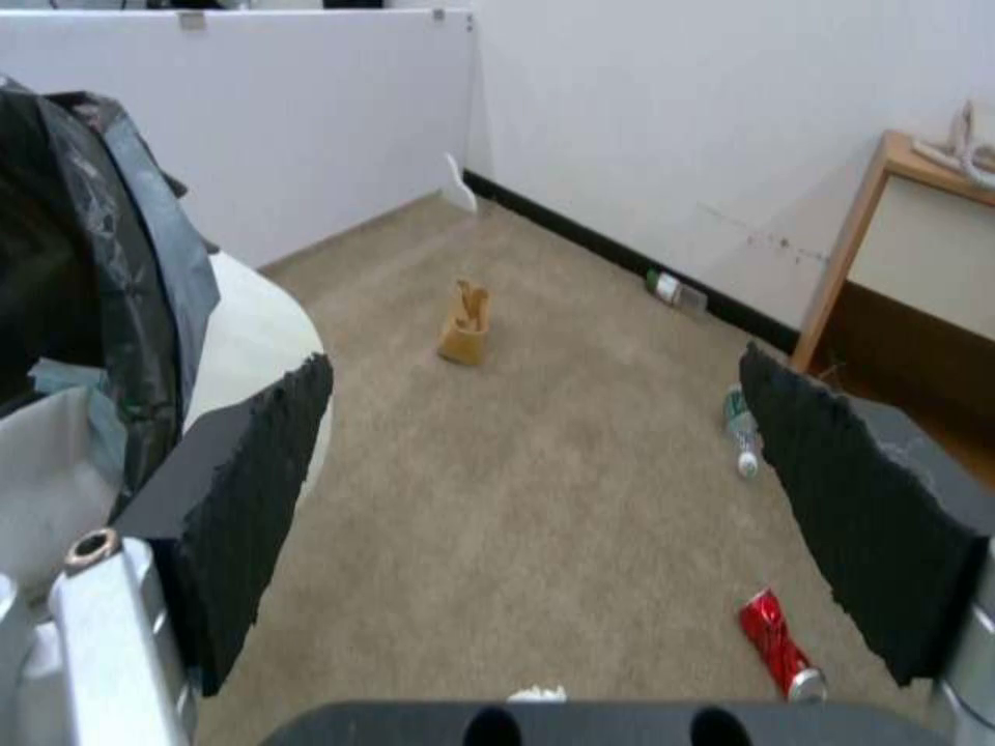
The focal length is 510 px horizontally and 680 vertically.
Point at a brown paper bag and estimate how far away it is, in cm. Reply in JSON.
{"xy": [467, 322], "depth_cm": 105.4}
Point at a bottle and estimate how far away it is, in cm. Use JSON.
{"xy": [747, 464], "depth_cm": 93.6}
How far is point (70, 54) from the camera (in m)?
0.76
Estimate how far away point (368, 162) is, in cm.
133.9
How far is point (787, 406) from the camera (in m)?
0.11
